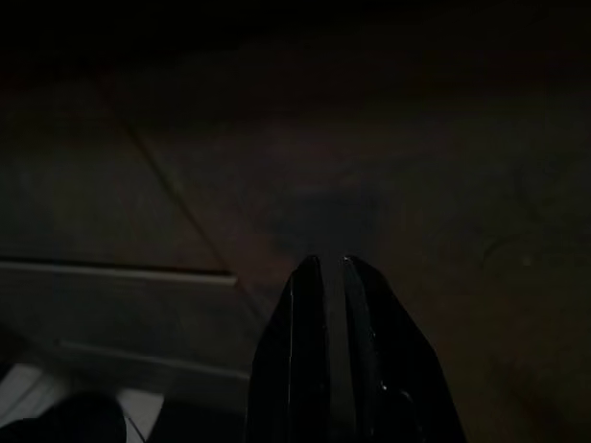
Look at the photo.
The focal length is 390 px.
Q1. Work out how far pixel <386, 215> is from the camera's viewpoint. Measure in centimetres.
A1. It's about 21.5 centimetres away.

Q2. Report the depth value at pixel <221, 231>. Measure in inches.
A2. Pixel <221, 231> sits about 10.8 inches away.

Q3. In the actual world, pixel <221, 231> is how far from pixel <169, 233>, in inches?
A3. I'd say 1.9 inches.

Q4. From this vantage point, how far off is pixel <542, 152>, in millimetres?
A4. About 162 millimetres from the camera.

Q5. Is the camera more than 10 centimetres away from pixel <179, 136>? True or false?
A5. True.

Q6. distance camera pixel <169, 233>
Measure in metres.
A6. Depth: 0.296 metres.

